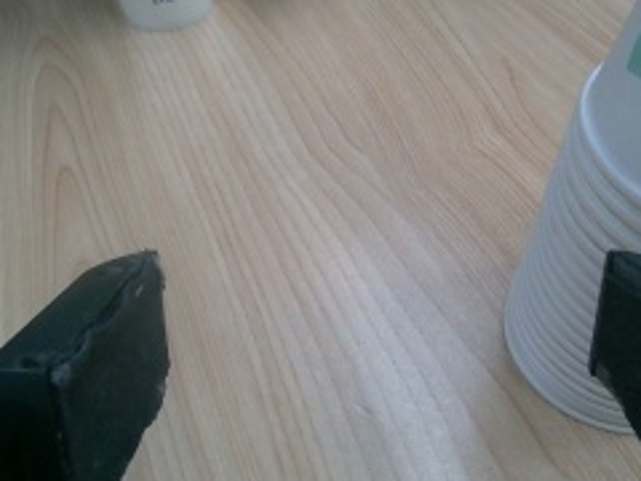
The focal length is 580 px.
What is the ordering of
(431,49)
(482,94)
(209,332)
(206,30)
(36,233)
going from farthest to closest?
(206,30)
(431,49)
(482,94)
(36,233)
(209,332)

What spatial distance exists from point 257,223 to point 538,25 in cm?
19.9

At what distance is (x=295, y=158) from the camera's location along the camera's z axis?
26.7cm

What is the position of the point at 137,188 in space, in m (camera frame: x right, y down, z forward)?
(-0.082, -0.023, 0.262)

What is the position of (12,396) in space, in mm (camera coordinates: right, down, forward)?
(-32, 16, 61)

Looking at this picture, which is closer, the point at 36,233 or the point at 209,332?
the point at 209,332

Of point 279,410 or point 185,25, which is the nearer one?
point 279,410

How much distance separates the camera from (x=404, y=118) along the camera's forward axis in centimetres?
28.0

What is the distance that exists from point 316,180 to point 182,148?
0.223ft

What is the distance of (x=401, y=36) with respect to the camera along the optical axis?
32.2 centimetres

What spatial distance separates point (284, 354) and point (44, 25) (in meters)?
0.269

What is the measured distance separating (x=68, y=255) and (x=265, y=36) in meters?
0.167

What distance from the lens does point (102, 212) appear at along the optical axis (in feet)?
0.837

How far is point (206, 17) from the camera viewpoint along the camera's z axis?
34.5cm

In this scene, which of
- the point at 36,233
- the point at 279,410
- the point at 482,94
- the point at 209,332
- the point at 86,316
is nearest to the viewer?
the point at 86,316

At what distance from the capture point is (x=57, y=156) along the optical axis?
0.914ft

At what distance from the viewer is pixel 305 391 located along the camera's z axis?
198mm

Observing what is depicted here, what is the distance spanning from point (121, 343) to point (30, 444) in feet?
0.051

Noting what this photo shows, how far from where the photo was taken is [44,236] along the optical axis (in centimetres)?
24.9

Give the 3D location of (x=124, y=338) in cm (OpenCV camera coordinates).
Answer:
(-2.5, 1.2, 7.4)

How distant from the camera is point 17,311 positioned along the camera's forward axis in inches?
8.91

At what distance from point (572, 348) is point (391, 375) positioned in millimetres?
62

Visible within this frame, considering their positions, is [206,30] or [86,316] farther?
[206,30]
